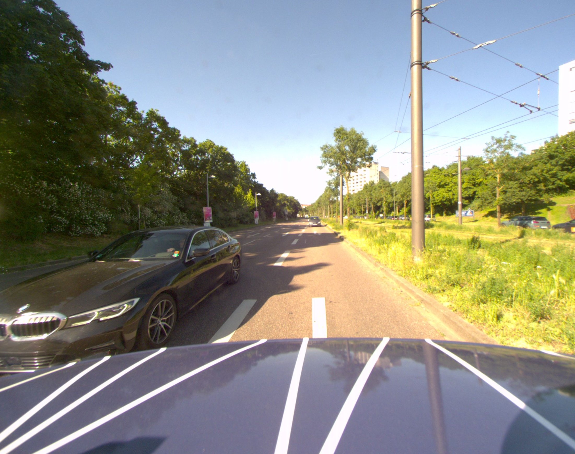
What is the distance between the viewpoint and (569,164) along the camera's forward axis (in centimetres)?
3452

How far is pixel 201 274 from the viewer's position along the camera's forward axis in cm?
425

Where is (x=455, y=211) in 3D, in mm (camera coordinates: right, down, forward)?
(35582, -3148, 47396)

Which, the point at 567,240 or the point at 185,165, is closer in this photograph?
the point at 567,240

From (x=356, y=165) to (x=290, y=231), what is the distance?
11.9 meters

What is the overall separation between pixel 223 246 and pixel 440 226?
21.5m

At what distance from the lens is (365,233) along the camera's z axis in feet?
49.1

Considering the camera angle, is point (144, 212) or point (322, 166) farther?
point (144, 212)

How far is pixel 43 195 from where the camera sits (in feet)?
48.2

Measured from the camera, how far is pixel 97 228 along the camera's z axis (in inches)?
630

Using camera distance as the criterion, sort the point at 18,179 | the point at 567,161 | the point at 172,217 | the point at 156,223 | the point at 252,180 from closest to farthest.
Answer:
the point at 18,179, the point at 156,223, the point at 172,217, the point at 567,161, the point at 252,180

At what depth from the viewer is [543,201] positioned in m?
33.8

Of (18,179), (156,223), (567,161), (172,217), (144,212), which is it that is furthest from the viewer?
(567,161)

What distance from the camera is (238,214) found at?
1866 inches

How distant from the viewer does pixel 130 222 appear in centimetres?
2100

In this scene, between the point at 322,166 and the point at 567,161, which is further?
the point at 567,161

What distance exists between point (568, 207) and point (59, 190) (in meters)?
55.4

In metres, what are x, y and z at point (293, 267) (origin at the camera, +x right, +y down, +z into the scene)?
(0.25, 1.34, 7.94)

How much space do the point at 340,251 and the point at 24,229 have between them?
15143 millimetres

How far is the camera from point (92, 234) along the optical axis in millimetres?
15857

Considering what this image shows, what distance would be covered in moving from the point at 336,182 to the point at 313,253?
2113cm

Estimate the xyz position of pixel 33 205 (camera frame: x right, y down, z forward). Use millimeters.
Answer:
(-13421, -1170, 13800)

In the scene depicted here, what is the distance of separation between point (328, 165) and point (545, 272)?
16.9 meters
